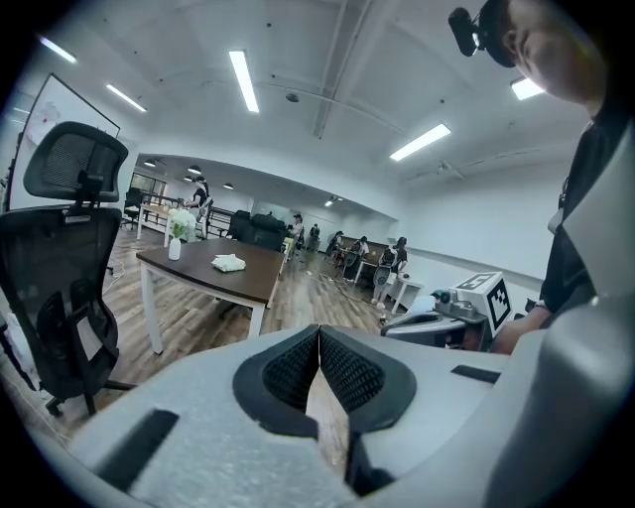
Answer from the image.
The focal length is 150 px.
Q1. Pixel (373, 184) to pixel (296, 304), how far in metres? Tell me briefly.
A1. Roughly 3.40 meters.

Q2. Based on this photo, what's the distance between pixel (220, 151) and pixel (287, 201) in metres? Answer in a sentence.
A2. It comes to 2.84 meters.

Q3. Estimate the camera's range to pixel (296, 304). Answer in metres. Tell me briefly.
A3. Approximately 2.21 meters.

